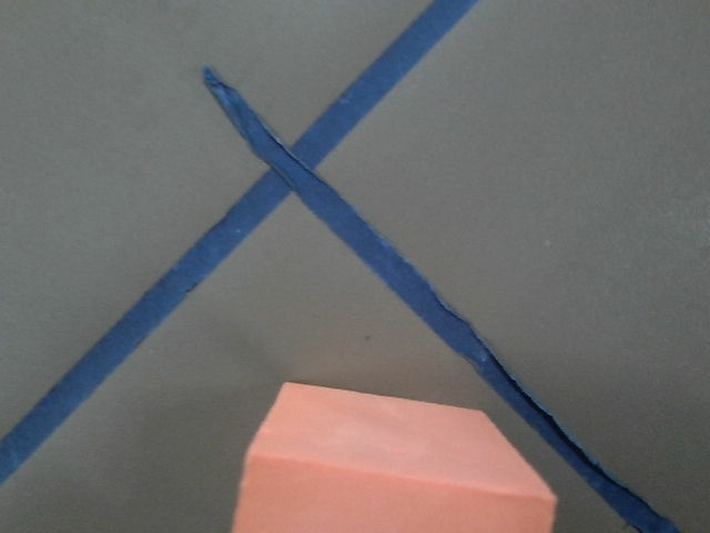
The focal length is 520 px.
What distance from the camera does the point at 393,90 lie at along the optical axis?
0.16 meters

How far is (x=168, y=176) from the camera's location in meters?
0.16

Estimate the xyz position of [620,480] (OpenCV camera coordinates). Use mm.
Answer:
(82, 65, 158)

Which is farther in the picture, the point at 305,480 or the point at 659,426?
the point at 659,426

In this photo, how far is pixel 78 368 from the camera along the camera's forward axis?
0.16 meters

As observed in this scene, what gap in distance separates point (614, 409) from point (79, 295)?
0.550 ft

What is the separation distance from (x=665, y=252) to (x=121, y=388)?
172 millimetres

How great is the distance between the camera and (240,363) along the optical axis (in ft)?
0.52

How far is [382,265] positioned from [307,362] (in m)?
0.04

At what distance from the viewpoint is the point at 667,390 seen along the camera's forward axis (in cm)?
15.8

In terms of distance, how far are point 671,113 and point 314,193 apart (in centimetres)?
11.2

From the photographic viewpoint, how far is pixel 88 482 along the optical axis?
0.520 ft

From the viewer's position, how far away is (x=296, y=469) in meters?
0.10

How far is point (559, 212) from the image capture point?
15.8 centimetres

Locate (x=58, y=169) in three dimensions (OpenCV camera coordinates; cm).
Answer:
(-9.1, -3.1, 15.8)

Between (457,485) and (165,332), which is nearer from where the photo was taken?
(457,485)

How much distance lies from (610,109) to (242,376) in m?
0.14

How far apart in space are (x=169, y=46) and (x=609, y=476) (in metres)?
0.19

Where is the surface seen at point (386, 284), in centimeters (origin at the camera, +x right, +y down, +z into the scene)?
(1.0, 0.5, 15.8)

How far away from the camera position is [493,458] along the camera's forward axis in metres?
0.12

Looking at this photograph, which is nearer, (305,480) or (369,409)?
(305,480)
